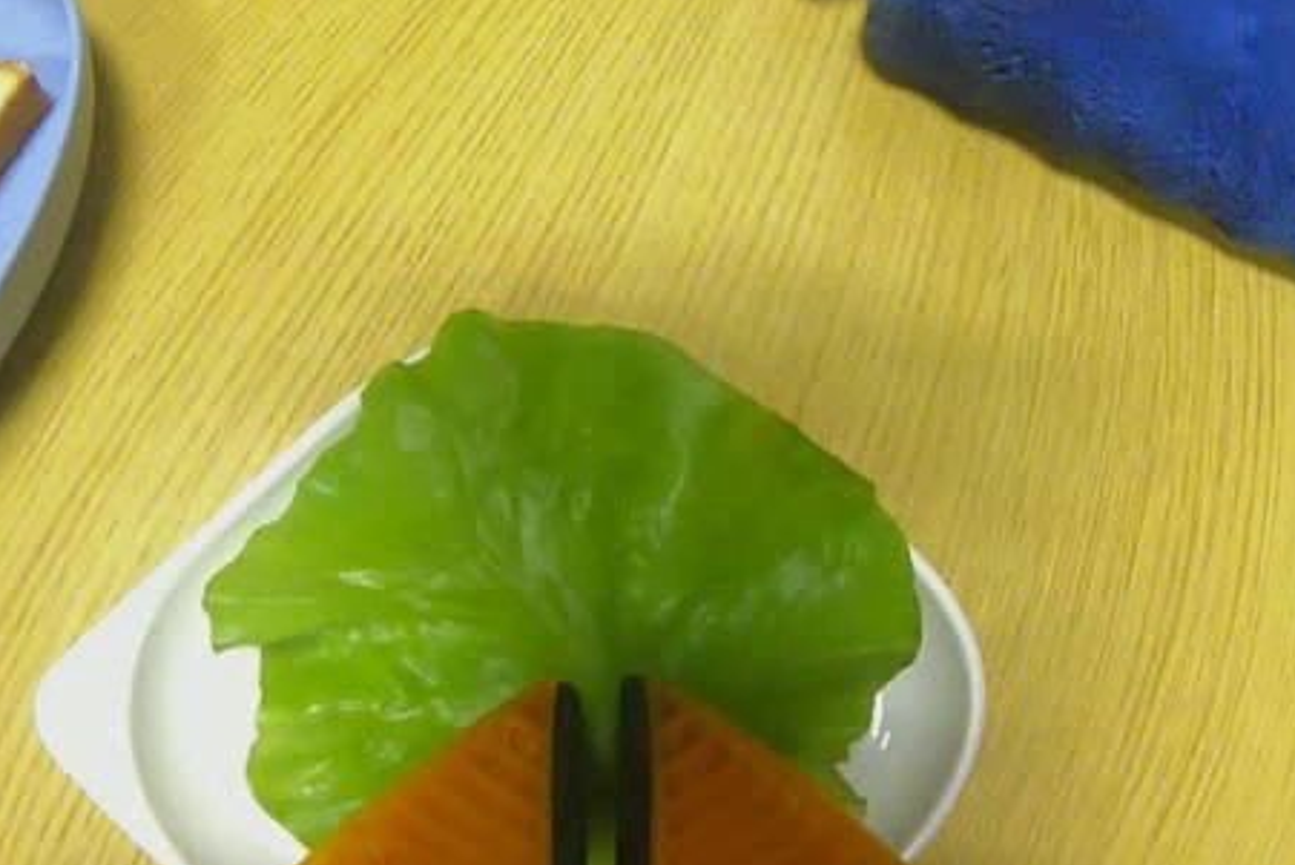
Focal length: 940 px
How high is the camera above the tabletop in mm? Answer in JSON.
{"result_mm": 172}

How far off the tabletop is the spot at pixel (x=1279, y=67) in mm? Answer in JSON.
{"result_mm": 54}

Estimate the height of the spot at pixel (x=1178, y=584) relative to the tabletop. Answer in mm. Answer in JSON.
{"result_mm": 0}

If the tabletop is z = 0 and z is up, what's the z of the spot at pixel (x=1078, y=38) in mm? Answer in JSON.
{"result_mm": 42}

